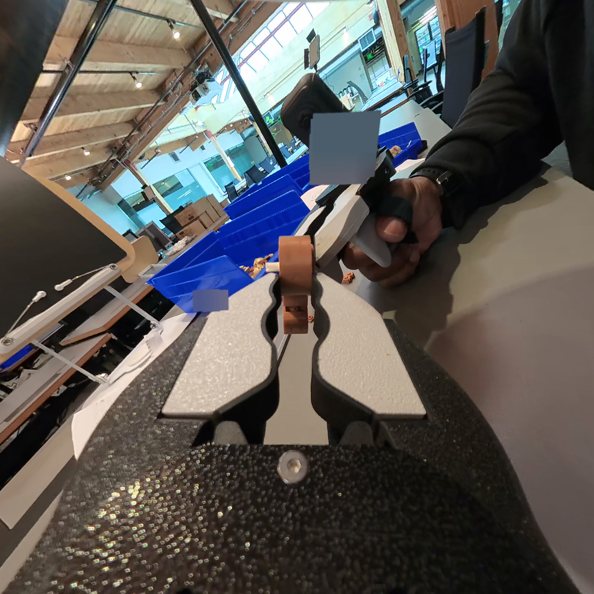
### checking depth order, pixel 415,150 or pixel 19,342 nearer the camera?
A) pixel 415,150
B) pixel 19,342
B

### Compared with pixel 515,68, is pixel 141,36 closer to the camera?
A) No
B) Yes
A

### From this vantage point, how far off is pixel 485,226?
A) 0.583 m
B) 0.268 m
B

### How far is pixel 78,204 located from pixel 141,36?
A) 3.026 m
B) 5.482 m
B

